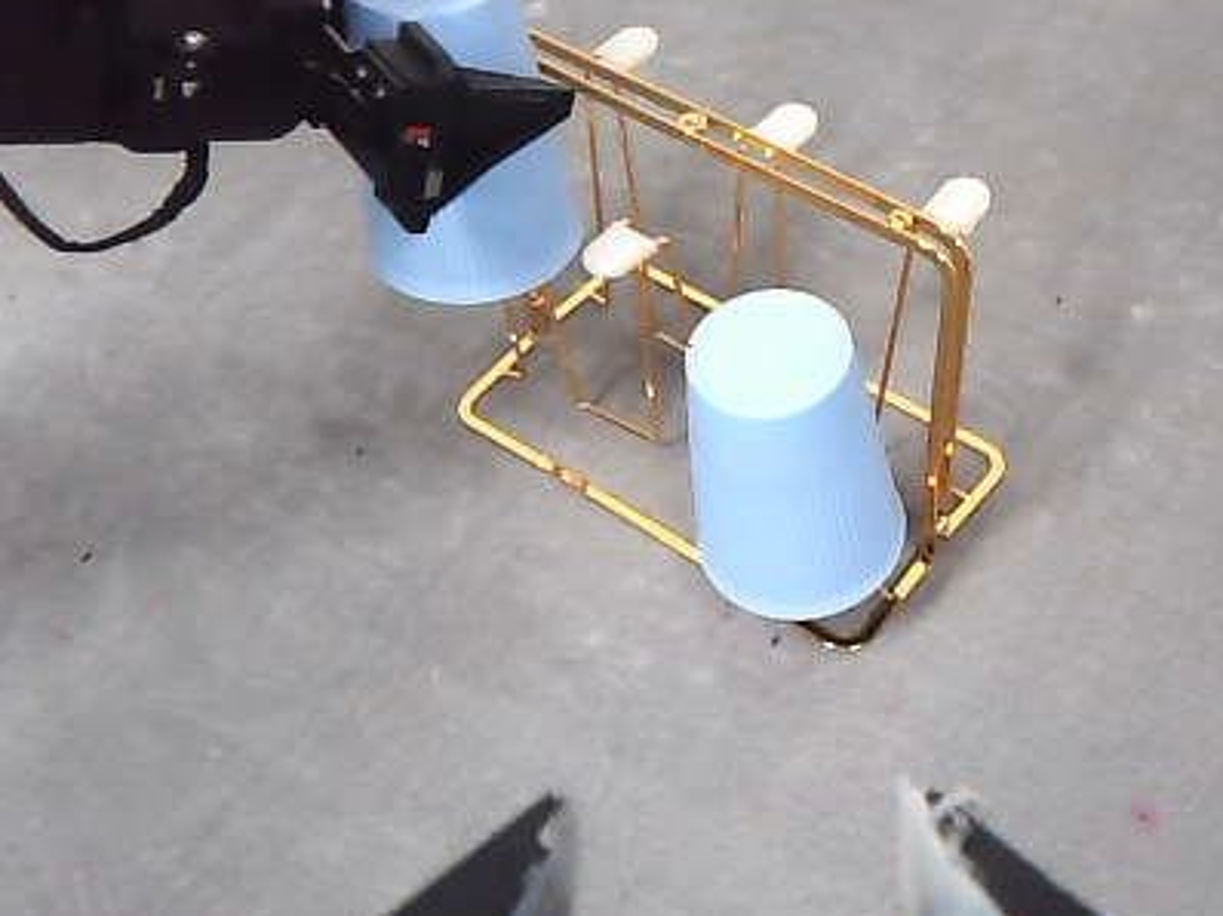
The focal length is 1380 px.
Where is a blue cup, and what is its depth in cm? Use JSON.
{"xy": [803, 521], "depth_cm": 46.4}
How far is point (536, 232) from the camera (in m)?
0.505
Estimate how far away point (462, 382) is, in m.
0.643
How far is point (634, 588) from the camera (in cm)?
57.8
